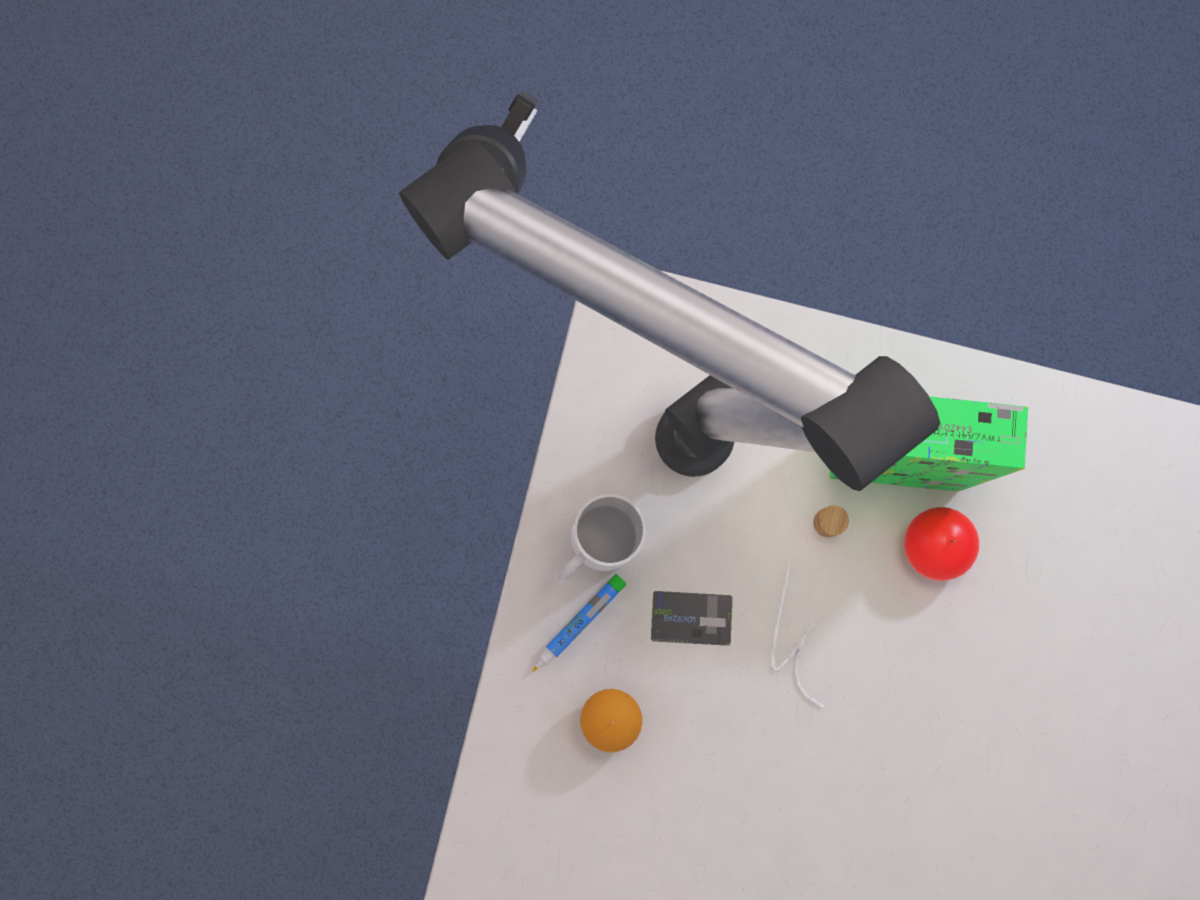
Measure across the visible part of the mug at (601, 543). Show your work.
Actual size: about 7.2 cm
Edge pixels: (572, 533), (635, 555)
Size in pixels = sqrt((635 - 572)^2 + (555 - 533)^2) = 67 px
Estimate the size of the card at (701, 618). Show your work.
Actual size: about 8.5 cm
Edge pixels: (652, 616), (731, 620)
Size in pixels = sqrt((731 - 652)^2 + (620 - 616)^2) = 79 px
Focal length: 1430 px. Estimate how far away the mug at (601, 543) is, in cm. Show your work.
Distance from the camera = focal length * actual size / size in pixels = 1430 * 7.2 / 67 = 153.7 cm
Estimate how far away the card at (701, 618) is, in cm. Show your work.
Distance from the camera = focal length * actual size / size in pixels = 1430 * 8.5 / 79 = 153.9 cm
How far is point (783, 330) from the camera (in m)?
1.583
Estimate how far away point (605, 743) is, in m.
1.464
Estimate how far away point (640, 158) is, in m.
2.537
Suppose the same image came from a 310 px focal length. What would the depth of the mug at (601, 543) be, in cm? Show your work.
Distance from the camera = focal length * actual size / size in pixels = 310 * 7.2 / 67 = 33.3 cm
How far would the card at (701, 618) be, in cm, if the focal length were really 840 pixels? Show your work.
Distance from the camera = focal length * actual size / size in pixels = 840 * 8.5 / 79 = 90.4 cm
